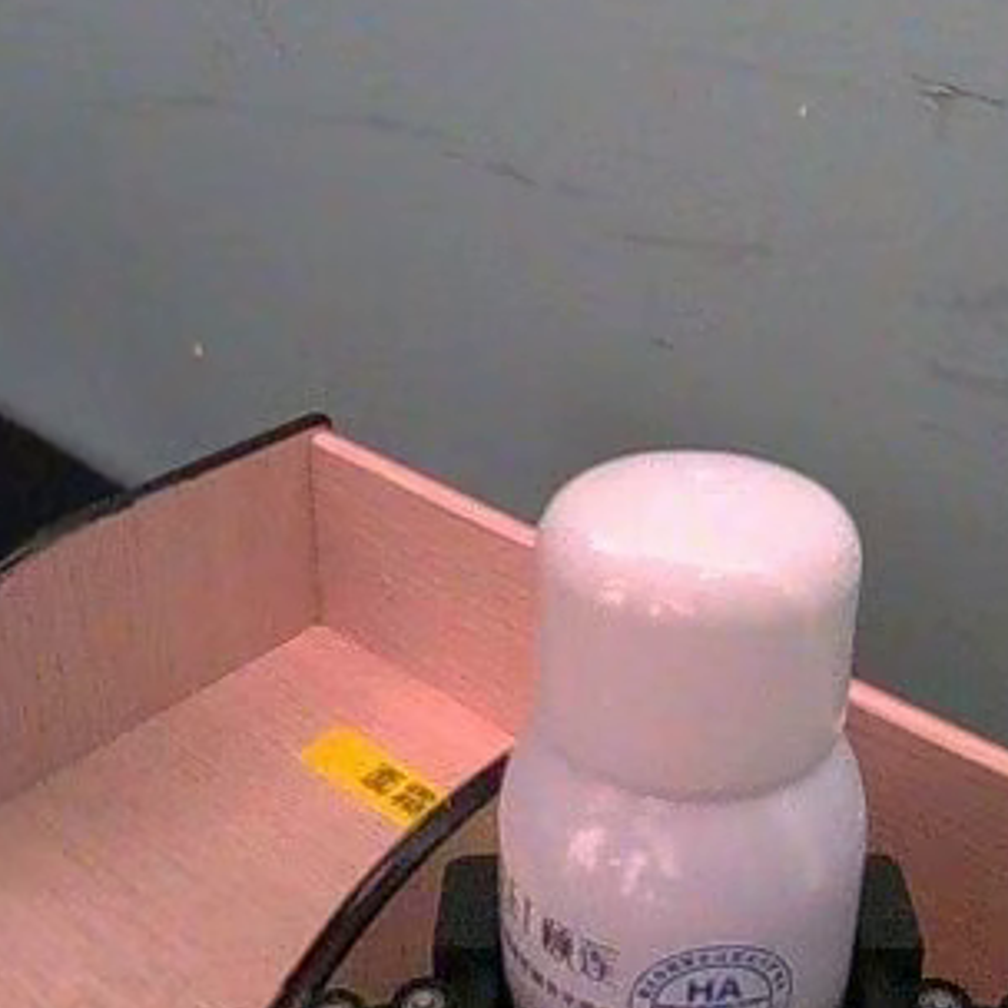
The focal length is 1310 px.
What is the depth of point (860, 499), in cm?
32.3
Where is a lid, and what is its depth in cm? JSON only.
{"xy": [697, 568], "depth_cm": 12.0}
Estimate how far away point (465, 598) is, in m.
0.290
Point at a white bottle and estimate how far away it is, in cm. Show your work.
Location: (681, 790)
Endpoints: (502, 820), (863, 820)
Size in the image = 863 - 502 = 361 px
Physical size: about 3.8 cm
Distance from the camera = focal length * physical size / size in the image = 1310 * 3.8 / 361 = 13.8 cm
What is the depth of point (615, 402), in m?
0.362
